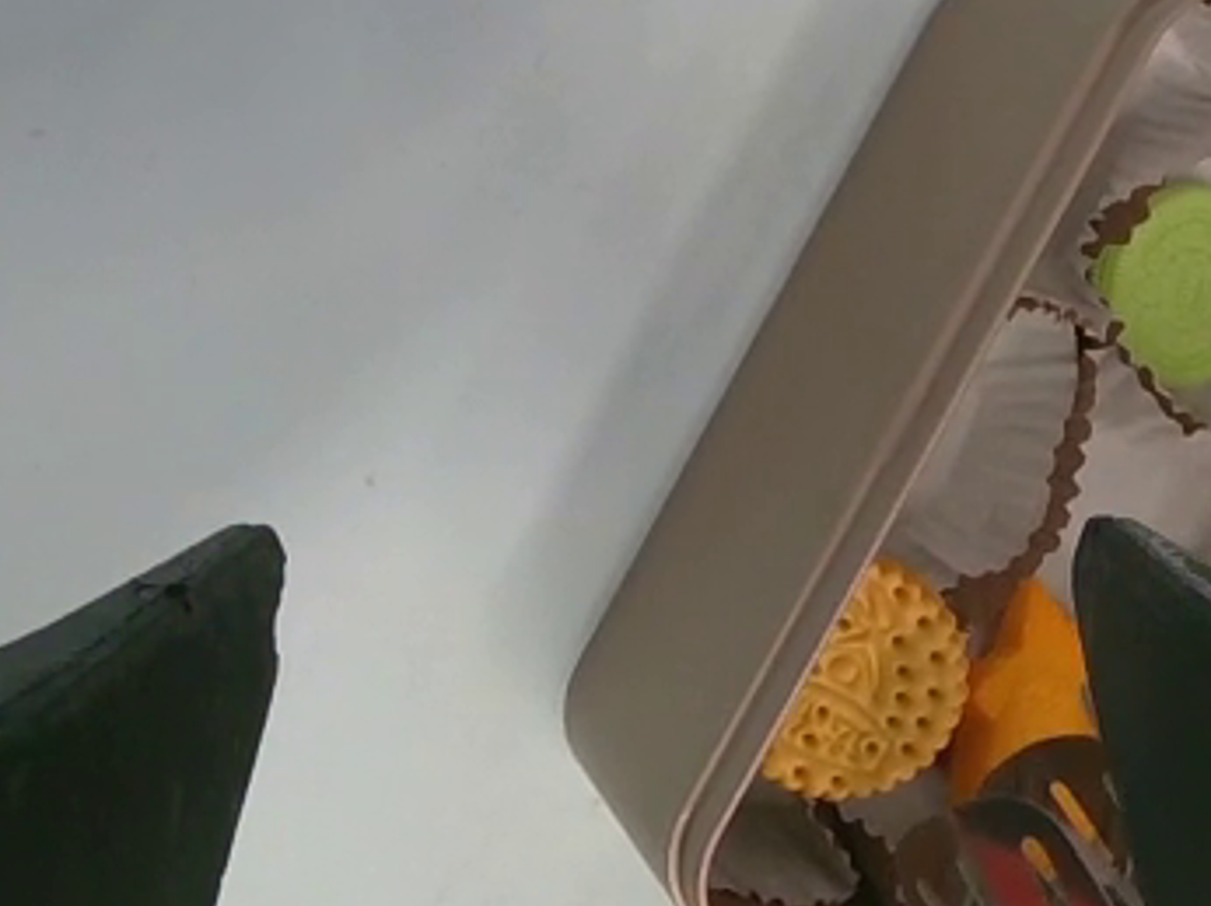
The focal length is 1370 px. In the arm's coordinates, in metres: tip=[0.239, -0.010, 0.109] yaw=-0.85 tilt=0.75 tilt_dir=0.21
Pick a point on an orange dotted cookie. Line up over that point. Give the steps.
Orange dotted cookie: at (869, 725)
Going straight down, the gripper lands at: (445, 364)
Offset right in the image ≈ 0.068 m
Offset up in the image ≈ -0.071 m
Image right, in the arm's axes = (cos(yaw), sin(yaw)) = (cos(-0.85), sin(-0.85)) = (0.660, -0.751)
Image up, in the arm's axes = (-sin(yaw), cos(yaw)) = (0.751, 0.660)
Move = offset right × image right + offset up × image up = 0.068 × (0.660, -0.751) + (-0.071) × (0.751, 0.660) = (-0.008, -0.098) m
New position = tip + move = (0.239, -0.010) + (-0.008, -0.098) = (0.231, -0.108) m
Length of the move = √((-0.008)² + (-0.098)²) = 0.098 m
Lined up to begin with (within 0.02 m)? 0.098 ≥ 0.02, so no
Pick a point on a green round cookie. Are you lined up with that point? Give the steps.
Green round cookie: at (1181, 281)
Going straight down, the gripper lands at: (445, 364)
Offset right in the image ≈ 0.154 m
Offset up in the image ≈ 0.004 m
Image right, in the arm's axes = (cos(yaw), sin(yaw)) = (cos(-0.85), sin(-0.85)) = (0.660, -0.751)
Image up, in the arm's axes = (-sin(yaw), cos(yaw)) = (0.751, 0.660)
Move = offset right × image right + offset up × image up = 0.154 × (0.660, -0.751) + 0.004 × (0.751, 0.660) = (0.105, -0.113) m
New position = tip + move = (0.239, -0.010) + (0.105, -0.113) = (0.344, -0.123) m
Length of the move = √(0.105² + (-0.113)²) = 0.154 m
Lined up (within 0.02 m)? 0.154 ≥ 0.02, so no
